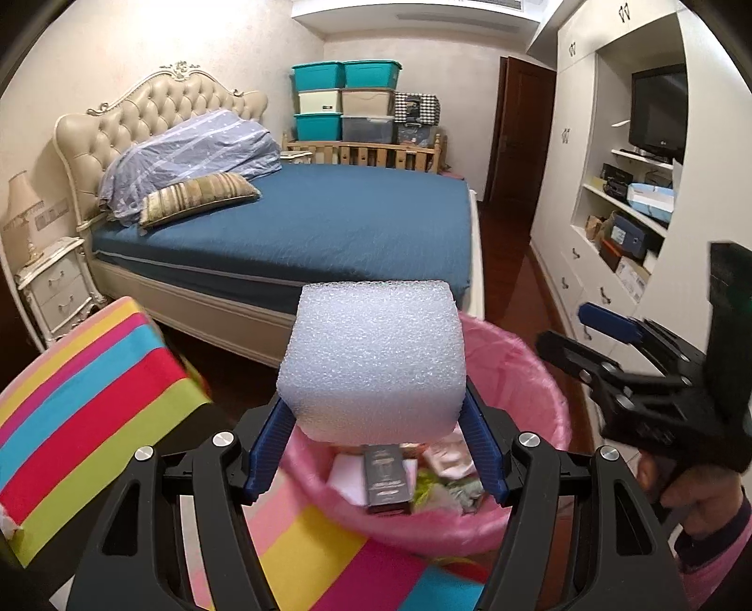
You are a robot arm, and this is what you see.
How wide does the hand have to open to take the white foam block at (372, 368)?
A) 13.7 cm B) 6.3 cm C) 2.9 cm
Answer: B) 6.3 cm
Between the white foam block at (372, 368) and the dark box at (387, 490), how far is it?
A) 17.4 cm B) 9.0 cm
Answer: A) 17.4 cm
